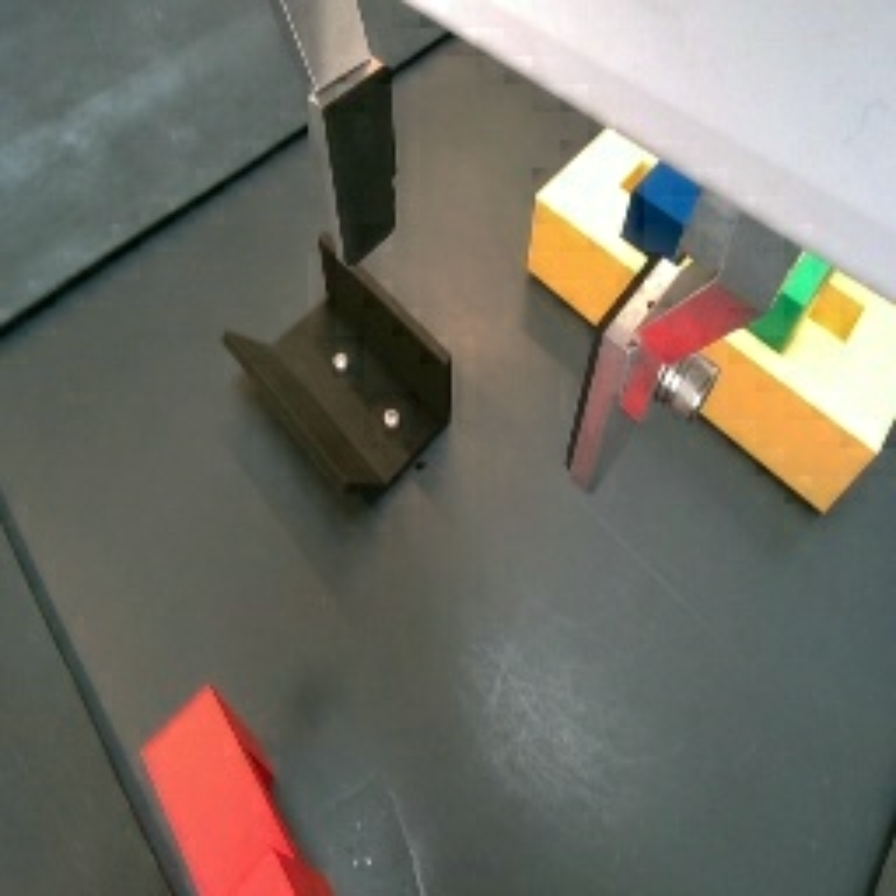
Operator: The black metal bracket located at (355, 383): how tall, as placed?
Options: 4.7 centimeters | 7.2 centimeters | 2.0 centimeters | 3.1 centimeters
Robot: 4.7 centimeters
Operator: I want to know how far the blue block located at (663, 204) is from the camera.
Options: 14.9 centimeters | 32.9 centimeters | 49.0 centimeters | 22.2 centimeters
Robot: 32.9 centimeters
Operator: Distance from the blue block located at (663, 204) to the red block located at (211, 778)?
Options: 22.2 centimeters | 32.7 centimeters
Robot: 32.7 centimeters
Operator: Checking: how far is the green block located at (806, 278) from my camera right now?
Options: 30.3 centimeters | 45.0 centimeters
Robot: 30.3 centimeters
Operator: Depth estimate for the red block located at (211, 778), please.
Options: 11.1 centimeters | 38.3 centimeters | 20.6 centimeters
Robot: 20.6 centimeters
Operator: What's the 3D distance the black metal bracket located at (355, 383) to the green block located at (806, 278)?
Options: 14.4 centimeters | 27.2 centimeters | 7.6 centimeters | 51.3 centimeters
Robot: 27.2 centimeters
